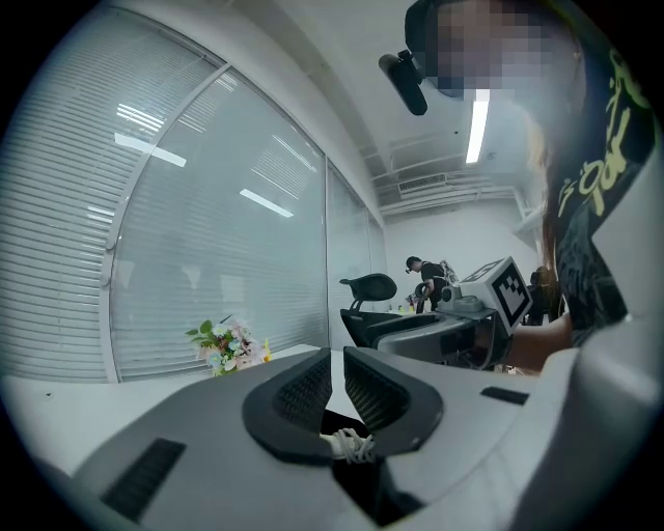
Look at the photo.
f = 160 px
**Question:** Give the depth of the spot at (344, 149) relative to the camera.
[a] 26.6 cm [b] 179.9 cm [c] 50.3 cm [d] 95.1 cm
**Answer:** [b]

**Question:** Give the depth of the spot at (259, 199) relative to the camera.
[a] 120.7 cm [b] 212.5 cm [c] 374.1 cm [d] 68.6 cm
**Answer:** [d]

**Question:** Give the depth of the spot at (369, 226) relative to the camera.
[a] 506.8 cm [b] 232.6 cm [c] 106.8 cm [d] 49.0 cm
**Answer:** [b]

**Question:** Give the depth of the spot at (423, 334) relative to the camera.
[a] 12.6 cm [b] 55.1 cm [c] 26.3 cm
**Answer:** [a]

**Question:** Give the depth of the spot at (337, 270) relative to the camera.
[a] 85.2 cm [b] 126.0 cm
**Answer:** [b]

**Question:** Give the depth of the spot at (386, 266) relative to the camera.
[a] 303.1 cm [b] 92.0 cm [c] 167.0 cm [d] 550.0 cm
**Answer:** [a]

